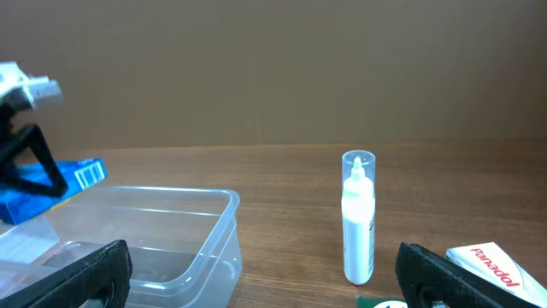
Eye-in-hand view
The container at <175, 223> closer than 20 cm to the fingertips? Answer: No
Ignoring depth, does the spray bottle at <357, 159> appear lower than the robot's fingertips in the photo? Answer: No
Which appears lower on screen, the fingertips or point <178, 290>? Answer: Point <178, 290>
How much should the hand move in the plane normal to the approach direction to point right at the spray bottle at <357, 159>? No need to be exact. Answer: 8 cm to the right; 4 cm down
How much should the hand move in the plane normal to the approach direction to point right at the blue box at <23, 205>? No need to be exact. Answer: 24 cm to the left; 8 cm down
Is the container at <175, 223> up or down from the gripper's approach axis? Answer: Down
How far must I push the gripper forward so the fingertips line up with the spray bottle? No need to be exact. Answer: Approx. 15 cm
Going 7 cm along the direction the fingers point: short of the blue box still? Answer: Yes
